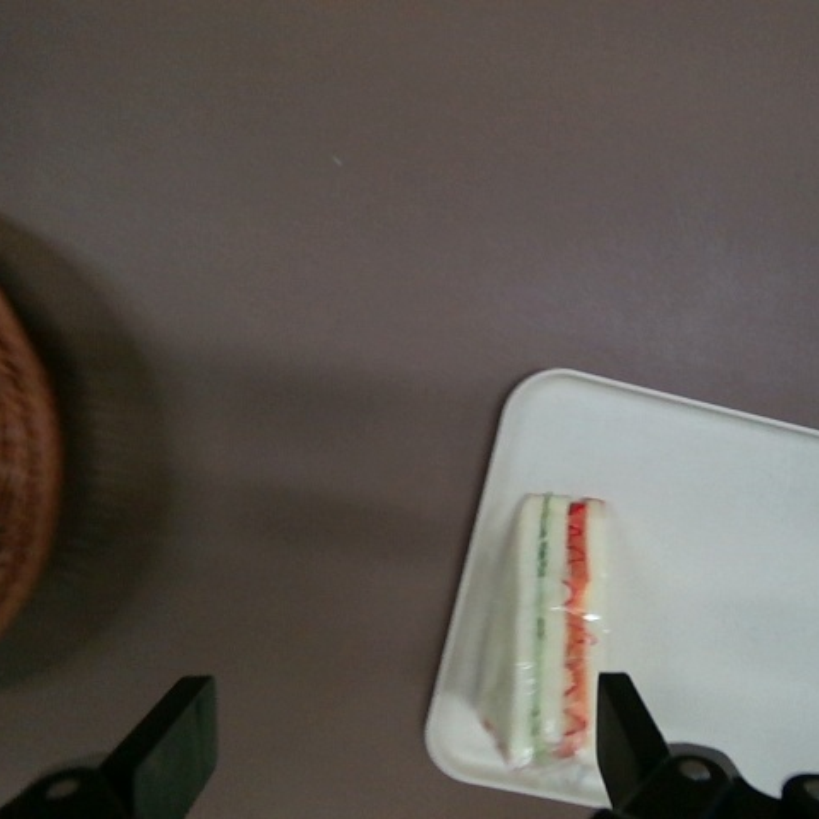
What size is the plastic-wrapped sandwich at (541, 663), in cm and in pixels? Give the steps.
Physical size ≈ 14.4 cm
Endpoints: (533, 766), (554, 496)
Size in the image = √((554 - 533)² + (766 - 496)²) = 271 px
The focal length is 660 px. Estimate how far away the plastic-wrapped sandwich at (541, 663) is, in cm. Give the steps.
Depth = focal length · physical size / size in the image = 660 · 14.4 / 271 = 35.1 cm
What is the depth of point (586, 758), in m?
0.410
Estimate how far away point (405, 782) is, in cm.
41.2
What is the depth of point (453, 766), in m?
0.410
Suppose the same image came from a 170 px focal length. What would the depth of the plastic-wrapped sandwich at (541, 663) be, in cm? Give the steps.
Depth = focal length · physical size / size in the image = 170 · 14.4 / 271 = 9.0 cm
